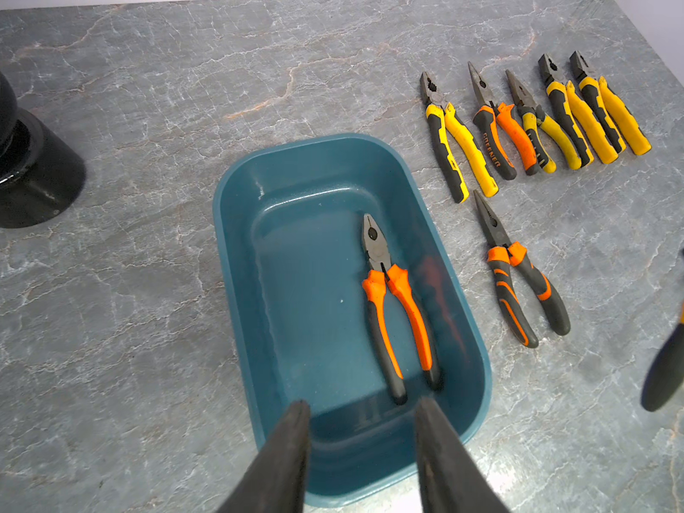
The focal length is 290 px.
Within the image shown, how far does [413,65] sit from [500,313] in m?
0.324

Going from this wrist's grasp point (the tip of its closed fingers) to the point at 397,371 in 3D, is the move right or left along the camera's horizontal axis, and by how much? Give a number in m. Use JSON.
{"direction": "right", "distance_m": 0.043}

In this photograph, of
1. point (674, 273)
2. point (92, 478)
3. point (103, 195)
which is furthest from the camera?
point (674, 273)

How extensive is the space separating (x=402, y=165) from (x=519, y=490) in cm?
27.8

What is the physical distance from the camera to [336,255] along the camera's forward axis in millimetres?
288

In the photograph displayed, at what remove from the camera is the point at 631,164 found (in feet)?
1.208

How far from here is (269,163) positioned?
10.05 inches

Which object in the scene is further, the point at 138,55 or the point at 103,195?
the point at 138,55

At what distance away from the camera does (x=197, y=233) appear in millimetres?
286

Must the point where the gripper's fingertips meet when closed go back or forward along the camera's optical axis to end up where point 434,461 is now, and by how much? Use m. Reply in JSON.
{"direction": "back", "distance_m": 0.031}

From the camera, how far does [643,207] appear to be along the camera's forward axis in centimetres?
34.5

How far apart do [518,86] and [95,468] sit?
1.907 feet

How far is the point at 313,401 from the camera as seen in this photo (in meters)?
0.243

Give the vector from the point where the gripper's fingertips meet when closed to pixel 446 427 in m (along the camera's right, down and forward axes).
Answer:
(0.020, -0.010, -0.026)

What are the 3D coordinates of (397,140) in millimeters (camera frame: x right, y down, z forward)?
(68, -133, 346)

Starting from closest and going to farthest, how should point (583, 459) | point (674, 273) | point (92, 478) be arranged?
point (92, 478) < point (583, 459) < point (674, 273)

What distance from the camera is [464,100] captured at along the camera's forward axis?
1.245 feet

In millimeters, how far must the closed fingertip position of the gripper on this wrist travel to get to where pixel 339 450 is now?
162

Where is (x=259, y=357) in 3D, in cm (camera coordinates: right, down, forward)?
(-6.1, 7.0, 21.9)

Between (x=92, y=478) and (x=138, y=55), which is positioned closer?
(x=92, y=478)

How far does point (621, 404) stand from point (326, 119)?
41.5cm

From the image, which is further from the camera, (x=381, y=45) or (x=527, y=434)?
(x=381, y=45)

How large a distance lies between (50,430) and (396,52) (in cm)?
51.4

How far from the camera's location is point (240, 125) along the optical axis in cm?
33.1

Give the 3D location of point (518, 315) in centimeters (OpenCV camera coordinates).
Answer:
(17.0, 5.3, 26.8)

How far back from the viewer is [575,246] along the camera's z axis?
1.043 feet

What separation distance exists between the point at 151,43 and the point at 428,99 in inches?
13.62
